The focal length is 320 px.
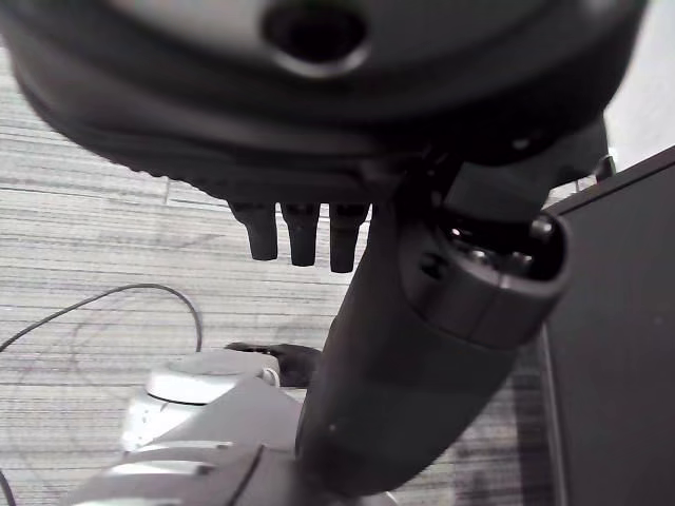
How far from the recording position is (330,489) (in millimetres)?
120

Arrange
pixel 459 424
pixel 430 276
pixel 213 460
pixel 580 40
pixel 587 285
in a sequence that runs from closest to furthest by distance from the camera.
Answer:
1. pixel 580 40
2. pixel 430 276
3. pixel 459 424
4. pixel 213 460
5. pixel 587 285

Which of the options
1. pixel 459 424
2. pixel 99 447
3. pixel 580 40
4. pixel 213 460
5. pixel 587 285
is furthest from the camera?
pixel 99 447

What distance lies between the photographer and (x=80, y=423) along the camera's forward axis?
542 mm

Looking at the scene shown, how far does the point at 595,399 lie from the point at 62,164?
3.120 ft

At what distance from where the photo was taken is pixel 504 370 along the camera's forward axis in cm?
6.4

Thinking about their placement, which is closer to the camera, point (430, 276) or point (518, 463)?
point (430, 276)

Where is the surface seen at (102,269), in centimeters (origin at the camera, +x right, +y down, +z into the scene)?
(-44.5, 1.0, 60.4)

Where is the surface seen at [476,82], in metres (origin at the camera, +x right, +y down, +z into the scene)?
(0.018, -0.023, 0.041)

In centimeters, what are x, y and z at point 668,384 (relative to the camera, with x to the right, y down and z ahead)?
(30.5, 11.1, 28.9)

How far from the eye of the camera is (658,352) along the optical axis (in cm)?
29.8

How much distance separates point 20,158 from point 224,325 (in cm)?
51.9

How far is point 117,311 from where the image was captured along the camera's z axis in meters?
0.594

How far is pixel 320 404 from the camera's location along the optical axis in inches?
3.97

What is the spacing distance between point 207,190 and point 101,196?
72.0 cm

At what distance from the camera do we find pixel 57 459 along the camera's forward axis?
51.9 centimetres

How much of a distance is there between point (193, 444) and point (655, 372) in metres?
0.399

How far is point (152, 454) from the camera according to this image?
137 mm

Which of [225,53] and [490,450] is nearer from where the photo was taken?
[225,53]

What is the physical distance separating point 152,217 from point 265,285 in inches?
10.35

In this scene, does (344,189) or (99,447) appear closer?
(344,189)

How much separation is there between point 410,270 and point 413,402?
34 mm

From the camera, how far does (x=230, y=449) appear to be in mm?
144
